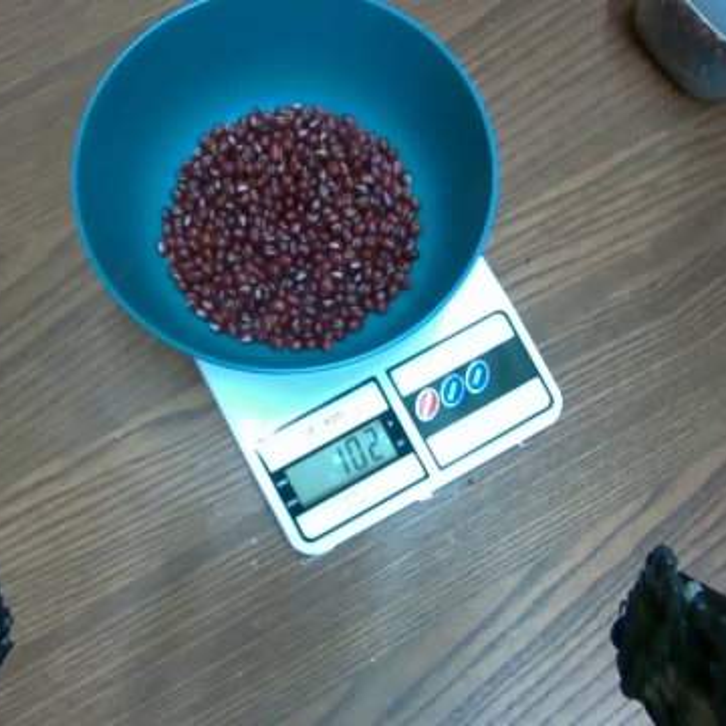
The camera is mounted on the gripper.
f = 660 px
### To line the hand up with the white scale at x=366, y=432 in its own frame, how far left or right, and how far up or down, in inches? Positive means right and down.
[+0.8, +3.8]

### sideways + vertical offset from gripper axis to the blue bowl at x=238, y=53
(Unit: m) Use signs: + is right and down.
[-0.039, -0.069]

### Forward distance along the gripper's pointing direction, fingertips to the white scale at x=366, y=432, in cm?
20.1

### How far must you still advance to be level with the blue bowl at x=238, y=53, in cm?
26.1

